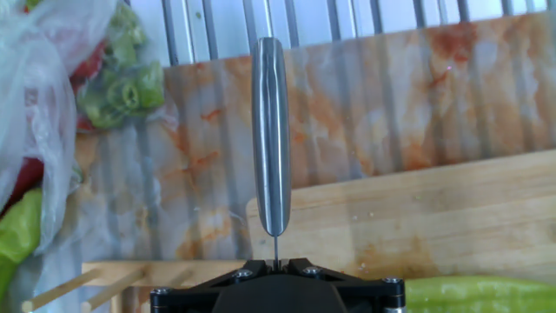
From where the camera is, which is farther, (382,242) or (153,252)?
(153,252)

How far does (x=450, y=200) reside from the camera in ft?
1.149

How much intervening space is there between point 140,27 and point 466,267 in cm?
37.8

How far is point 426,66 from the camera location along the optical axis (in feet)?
1.222

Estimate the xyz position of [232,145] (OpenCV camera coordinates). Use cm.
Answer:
(-4.8, -1.6, 38.3)

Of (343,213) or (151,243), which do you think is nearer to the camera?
(343,213)

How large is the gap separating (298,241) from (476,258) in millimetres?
157

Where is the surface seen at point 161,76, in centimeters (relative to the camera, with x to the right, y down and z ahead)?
(-11.4, -8.0, 37.2)

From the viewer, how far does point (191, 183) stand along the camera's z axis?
38.5 centimetres

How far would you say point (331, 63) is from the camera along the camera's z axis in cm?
37.9

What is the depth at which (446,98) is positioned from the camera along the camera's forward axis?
1.215 ft

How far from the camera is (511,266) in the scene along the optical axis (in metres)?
0.344

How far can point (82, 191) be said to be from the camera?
15.44 inches

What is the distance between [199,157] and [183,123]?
0.037m

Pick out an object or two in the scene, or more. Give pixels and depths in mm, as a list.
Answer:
- knife (270,130): 164 mm

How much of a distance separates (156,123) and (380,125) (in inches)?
8.57

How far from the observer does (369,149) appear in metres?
0.374

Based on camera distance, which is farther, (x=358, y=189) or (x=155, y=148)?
(x=155, y=148)
